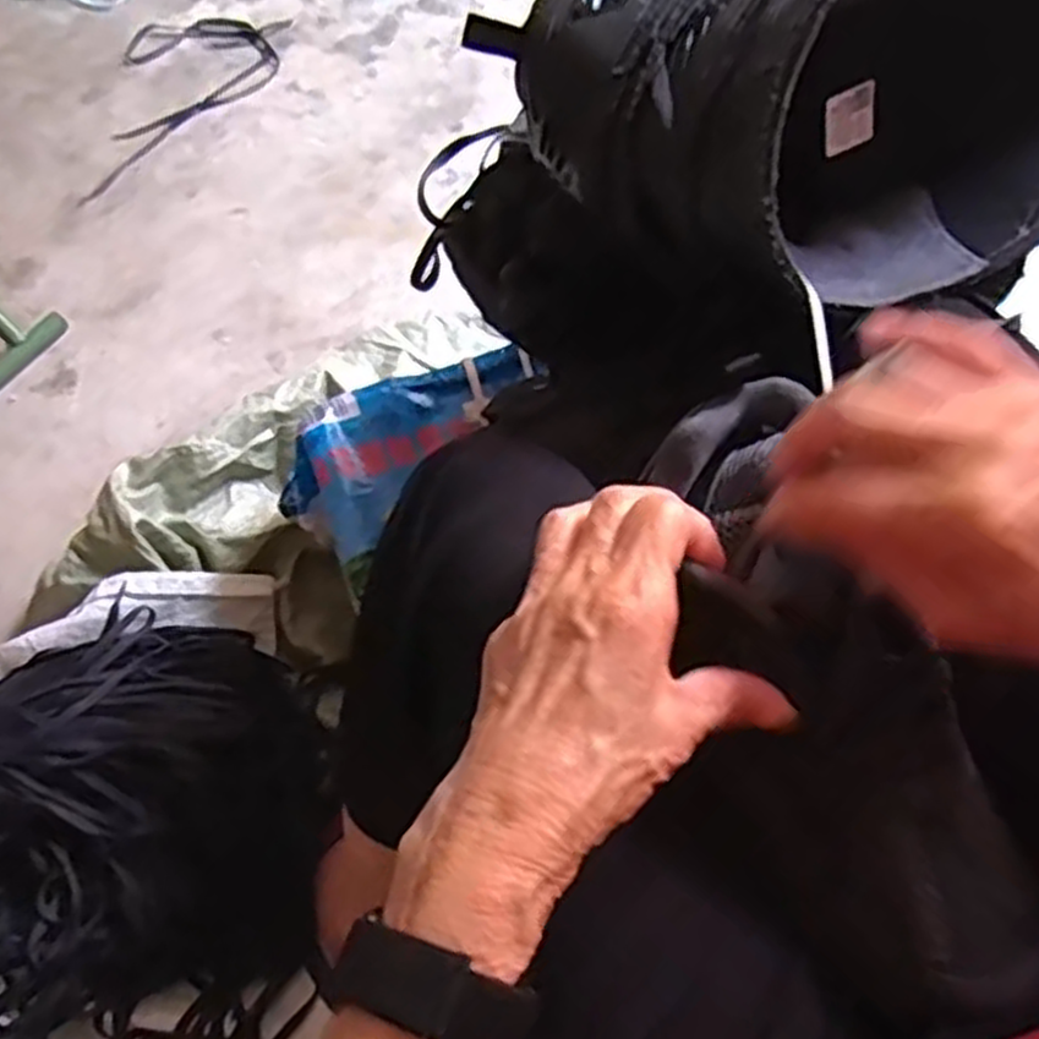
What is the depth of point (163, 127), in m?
1.18
